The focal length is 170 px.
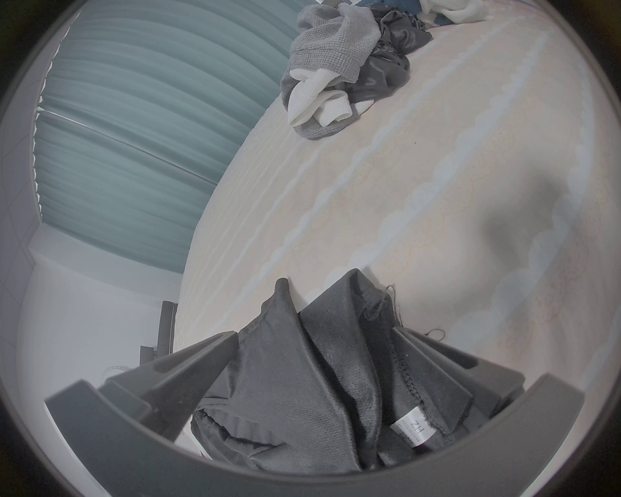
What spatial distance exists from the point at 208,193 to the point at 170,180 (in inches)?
14.63

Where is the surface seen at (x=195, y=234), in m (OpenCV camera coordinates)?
(-0.877, -0.109, 1.134)

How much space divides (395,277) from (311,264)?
7.6 centimetres

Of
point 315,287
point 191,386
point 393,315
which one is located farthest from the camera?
point 315,287

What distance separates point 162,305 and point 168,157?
1831 millimetres

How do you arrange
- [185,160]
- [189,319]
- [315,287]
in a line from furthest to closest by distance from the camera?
[185,160] → [189,319] → [315,287]

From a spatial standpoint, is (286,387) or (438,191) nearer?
(438,191)

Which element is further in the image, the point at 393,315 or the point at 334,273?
the point at 334,273

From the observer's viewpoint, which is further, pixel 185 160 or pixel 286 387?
pixel 185 160

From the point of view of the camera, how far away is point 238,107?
3.032 ft

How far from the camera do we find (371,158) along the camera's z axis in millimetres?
137

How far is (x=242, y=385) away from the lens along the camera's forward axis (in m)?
0.166

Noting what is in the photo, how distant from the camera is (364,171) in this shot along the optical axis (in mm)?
139

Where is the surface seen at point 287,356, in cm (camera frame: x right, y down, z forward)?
(-2.0, 9.3, 13.0)

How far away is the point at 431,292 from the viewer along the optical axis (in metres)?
0.079

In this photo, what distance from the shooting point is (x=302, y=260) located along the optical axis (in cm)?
16.2

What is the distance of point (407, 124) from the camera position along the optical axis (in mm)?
116

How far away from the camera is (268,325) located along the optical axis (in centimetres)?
16.0

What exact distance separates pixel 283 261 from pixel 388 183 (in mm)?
128

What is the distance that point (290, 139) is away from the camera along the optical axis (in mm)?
295

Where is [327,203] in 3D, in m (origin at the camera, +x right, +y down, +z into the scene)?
(0.017, -0.045, 0.162)

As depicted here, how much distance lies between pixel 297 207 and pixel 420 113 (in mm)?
162

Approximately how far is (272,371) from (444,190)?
0.204 m
